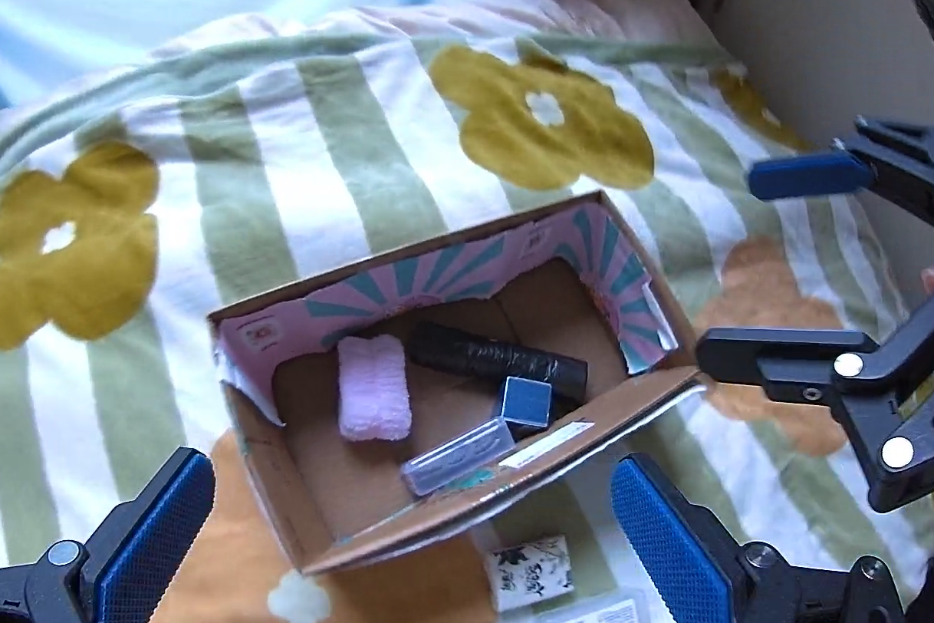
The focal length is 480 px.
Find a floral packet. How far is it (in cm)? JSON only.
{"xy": [530, 576], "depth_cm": 30.7}
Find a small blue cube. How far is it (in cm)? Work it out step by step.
Pixel: (526, 401)
Opposite edges: (523, 435), (527, 379)
Span in pixels = sqrt((527 - 523)^2 + (435 - 379)^2) = 56 px
Physical span: about 4.3 cm
Distance = focal length * physical span / span in pixels = 480 * 4.3 / 56 = 36.9 cm
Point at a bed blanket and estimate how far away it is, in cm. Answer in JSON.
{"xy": [338, 143], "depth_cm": 47.5}
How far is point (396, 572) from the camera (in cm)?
32.0
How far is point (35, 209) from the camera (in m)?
0.40
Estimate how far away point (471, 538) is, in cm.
33.7
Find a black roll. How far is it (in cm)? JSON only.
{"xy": [499, 357], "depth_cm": 37.5}
